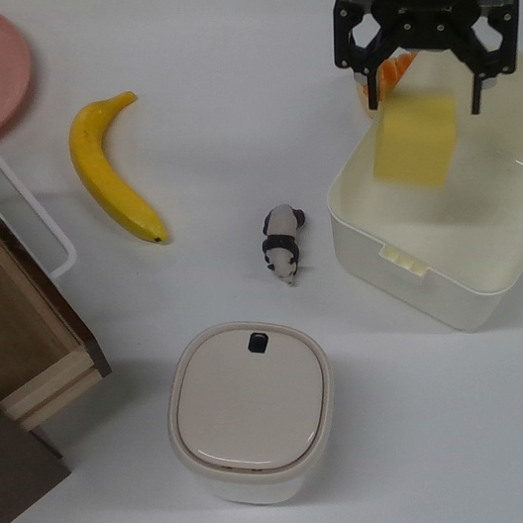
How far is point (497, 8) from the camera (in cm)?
66.7
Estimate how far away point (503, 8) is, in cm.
66.5
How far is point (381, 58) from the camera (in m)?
0.708
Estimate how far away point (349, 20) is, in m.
0.685
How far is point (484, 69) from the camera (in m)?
0.702
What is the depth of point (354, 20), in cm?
68.5
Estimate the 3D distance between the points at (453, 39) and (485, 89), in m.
0.063
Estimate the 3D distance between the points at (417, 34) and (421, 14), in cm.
1.8
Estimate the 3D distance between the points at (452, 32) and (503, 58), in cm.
5.0
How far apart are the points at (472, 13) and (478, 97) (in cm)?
8.4
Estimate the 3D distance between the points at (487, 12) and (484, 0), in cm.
0.9
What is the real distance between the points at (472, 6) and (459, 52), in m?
0.038
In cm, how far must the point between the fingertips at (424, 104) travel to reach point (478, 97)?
4.8
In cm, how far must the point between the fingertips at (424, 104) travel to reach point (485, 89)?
5.6
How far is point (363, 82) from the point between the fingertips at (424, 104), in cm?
5.7
